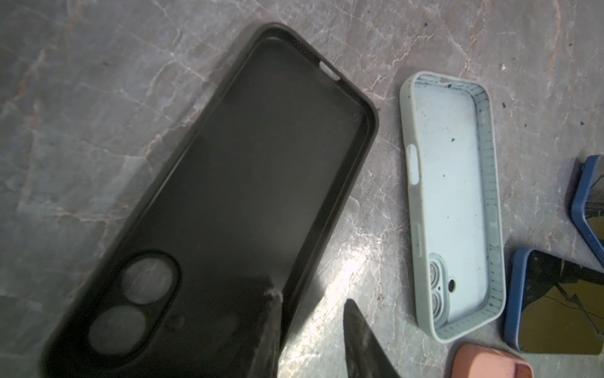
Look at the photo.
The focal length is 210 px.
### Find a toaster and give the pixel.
Not visible.

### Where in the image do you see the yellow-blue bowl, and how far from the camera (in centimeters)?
No yellow-blue bowl visible.

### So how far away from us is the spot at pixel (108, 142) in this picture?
Approx. 8.1 cm.

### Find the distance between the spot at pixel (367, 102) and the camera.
Approx. 12.0 cm.

